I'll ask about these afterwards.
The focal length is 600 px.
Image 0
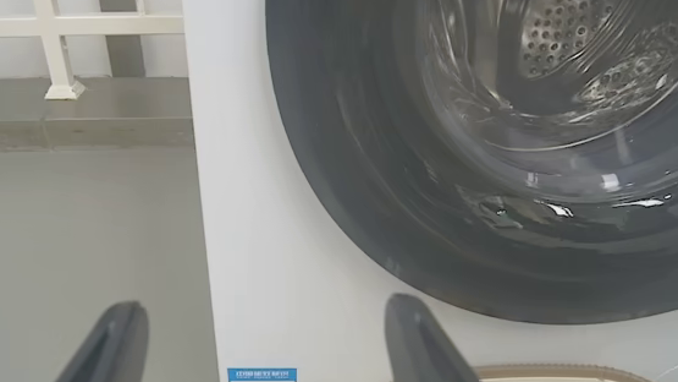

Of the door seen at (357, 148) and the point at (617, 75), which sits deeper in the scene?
the point at (617, 75)
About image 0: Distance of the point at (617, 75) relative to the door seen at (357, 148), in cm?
approx. 22.2cm
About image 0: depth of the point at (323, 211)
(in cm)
approx. 46.5cm
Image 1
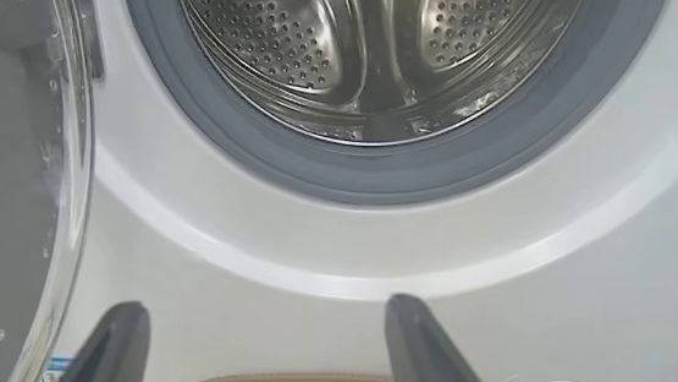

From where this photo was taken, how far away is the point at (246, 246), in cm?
approx. 46.1cm
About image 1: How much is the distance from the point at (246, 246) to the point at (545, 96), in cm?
approx. 23.3cm
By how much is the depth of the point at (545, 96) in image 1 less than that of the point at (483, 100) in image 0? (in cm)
6.4cm
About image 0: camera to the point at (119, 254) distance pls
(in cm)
approx. 88.6cm
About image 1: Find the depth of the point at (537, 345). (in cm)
approx. 51.0cm
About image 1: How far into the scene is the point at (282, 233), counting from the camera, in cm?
approx. 45.8cm
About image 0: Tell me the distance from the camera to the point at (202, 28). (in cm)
approx. 38.6cm
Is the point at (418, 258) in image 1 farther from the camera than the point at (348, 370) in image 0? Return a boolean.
false
